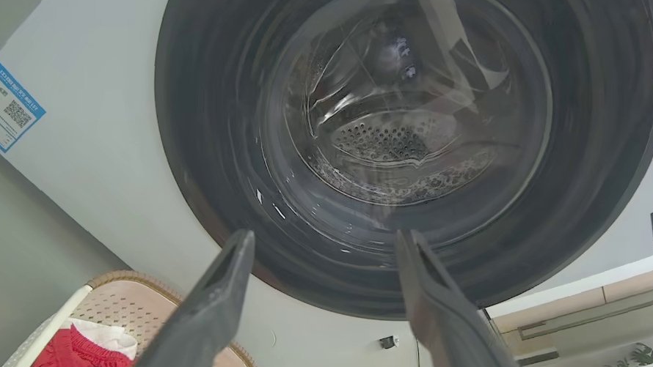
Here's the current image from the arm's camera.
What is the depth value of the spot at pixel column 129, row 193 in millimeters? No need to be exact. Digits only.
445
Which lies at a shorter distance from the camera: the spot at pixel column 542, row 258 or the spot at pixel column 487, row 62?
spot at pixel column 487, row 62
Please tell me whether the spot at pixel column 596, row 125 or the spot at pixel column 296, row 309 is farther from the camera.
spot at pixel column 296, row 309
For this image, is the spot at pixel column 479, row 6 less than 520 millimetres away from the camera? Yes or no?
Yes
